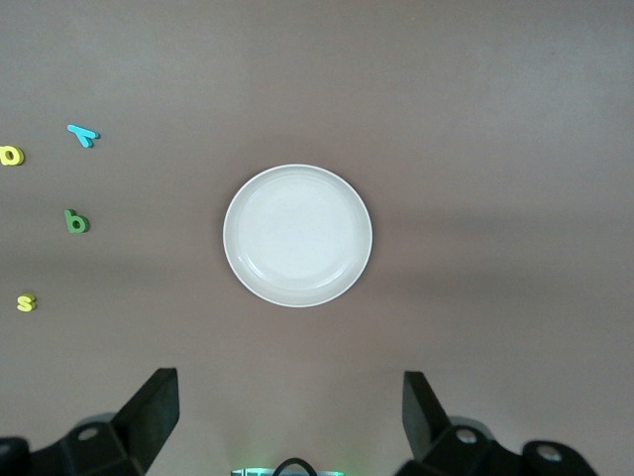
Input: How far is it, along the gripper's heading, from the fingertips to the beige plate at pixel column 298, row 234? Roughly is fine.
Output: 37 cm
